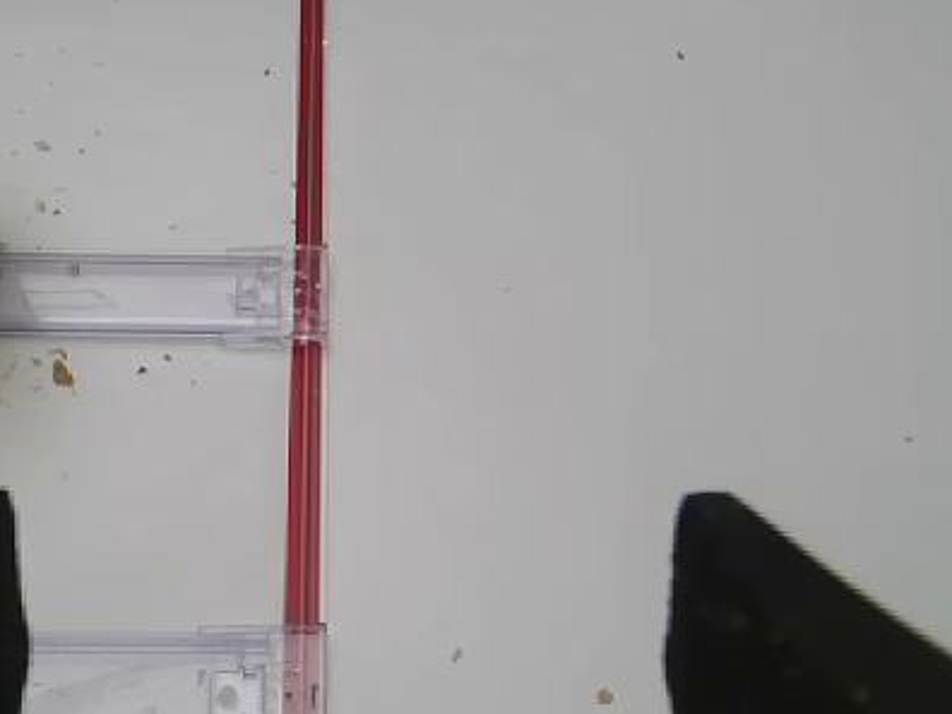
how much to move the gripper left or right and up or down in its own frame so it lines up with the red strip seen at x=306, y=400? 1.2 centimeters to the left, 11.0 centimeters down
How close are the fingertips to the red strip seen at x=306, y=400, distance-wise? ~26.5 centimeters
